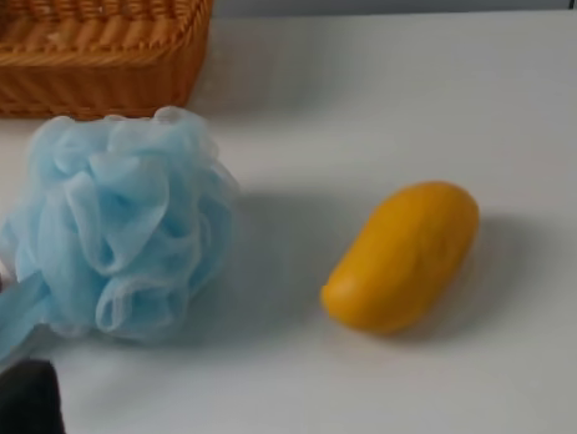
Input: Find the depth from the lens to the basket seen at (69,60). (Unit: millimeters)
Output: 534 mm.
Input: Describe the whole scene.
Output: A fluffy light blue mesh puff and a smooth yellow-orange object shaped like a mango rest on a pale surface. Part of a brown woven basket shows at the top left, and a dark shape pokes in at the bottom left corner.
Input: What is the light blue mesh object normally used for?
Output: Washing the body
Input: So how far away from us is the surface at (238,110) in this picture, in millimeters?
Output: 603 mm.
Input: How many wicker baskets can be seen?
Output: One
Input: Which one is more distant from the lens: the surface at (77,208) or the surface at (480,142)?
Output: The surface at (480,142).
